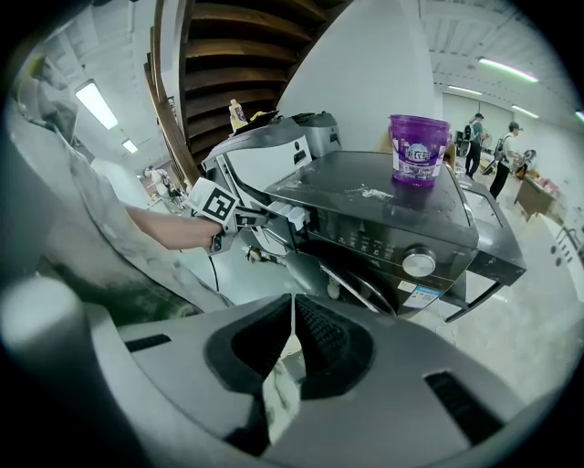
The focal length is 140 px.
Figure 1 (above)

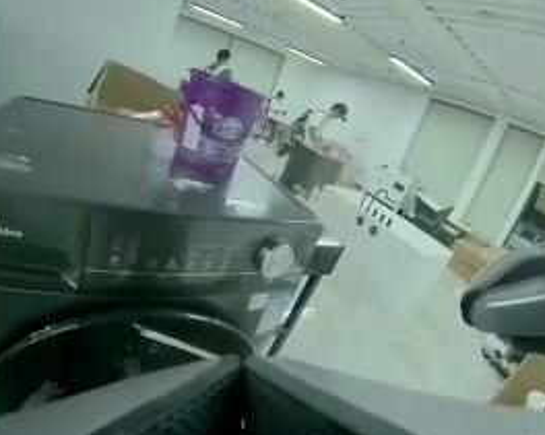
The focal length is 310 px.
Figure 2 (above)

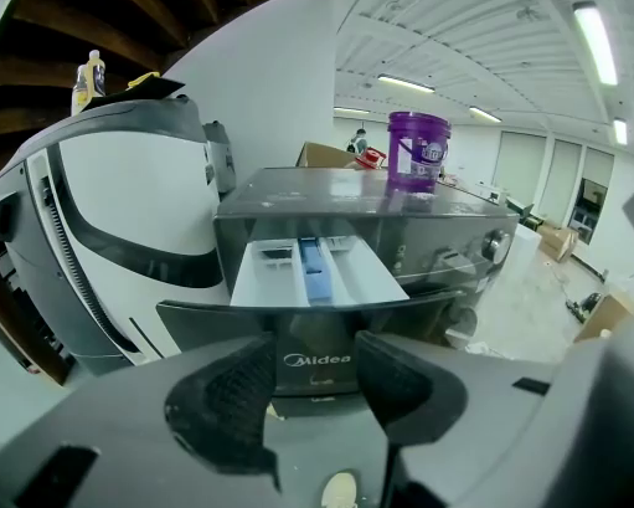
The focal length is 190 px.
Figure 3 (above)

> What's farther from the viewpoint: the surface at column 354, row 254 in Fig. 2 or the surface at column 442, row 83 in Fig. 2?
surface at column 442, row 83 in Fig. 2
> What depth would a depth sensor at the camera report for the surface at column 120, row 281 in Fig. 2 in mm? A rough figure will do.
395
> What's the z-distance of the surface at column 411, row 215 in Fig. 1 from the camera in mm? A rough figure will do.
237
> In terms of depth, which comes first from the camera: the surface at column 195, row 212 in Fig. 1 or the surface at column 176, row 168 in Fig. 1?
surface at column 195, row 212 in Fig. 1
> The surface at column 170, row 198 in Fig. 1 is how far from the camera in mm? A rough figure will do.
3362
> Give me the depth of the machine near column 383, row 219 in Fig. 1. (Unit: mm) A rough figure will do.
250
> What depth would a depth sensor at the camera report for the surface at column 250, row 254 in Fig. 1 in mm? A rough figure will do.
1491
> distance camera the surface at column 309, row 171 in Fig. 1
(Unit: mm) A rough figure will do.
546
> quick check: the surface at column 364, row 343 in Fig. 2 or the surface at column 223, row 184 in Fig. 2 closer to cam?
surface at column 223, row 184 in Fig. 2
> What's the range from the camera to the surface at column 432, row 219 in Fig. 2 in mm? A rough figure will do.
4617
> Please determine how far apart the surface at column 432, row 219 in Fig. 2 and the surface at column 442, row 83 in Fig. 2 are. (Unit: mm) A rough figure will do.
2758
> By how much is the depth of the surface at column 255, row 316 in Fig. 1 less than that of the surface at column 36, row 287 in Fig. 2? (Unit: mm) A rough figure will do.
269
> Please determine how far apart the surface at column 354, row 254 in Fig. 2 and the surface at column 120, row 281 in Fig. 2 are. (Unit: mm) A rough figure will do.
3188
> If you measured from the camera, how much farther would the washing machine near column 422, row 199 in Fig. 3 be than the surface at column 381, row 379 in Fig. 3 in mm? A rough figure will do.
234
